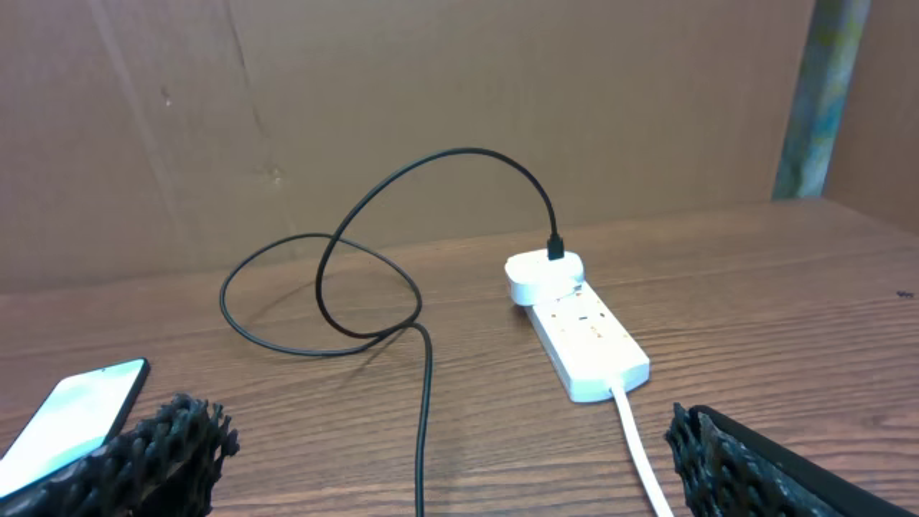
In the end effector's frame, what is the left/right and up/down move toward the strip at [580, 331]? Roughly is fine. right: 4 in, down: 6 in
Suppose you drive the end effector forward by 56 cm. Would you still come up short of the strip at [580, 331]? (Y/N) N
